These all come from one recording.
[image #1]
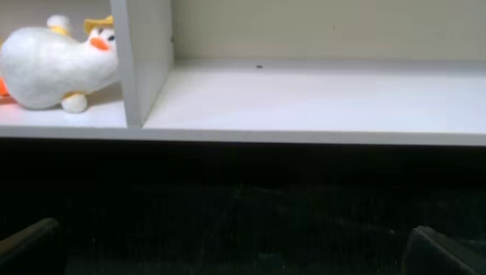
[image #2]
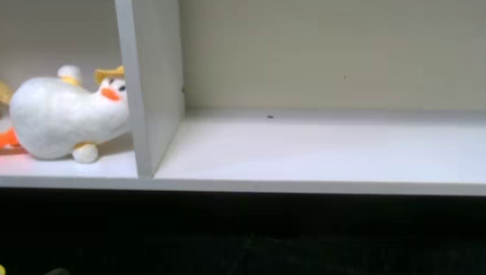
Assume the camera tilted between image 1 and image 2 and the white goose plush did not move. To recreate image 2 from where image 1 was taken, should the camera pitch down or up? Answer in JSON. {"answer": "up"}
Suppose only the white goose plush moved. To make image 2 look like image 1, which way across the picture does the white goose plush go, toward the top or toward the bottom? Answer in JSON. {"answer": "toward the top"}
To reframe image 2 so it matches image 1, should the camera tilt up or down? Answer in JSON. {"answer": "down"}
